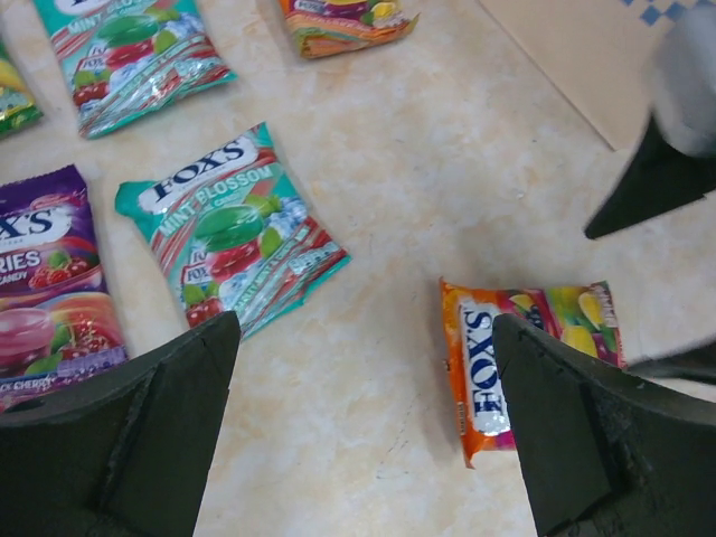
Q: ok so the teal mint packet located at (229, 224) and the spot at (605, 518), which one is further away from the camera in this shot
A: The teal mint packet located at (229, 224).
Q: Length of the straight line joining the teal mint packet located at (229, 224) and the spot at (474, 302)? Give it in mm.
A: 191 millimeters.
Q: how far away is the spot at (670, 355) from the camera in this shot
Give it in mm.
A: 208 millimeters.
Q: In this picture, how far from the camera is the spot at (130, 472)? Give it in mm.
A: 83 millimeters.
Q: Seen from the camera, which is farther off, the spot at (685, 262) or the spot at (474, 302)?
A: The spot at (685, 262).
Q: what is distance of the spot at (391, 481) to the camera
Give it in mm.
A: 316 millimeters.
